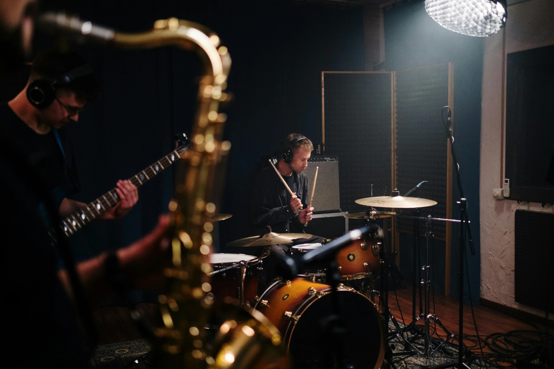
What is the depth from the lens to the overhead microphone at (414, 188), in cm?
344.1
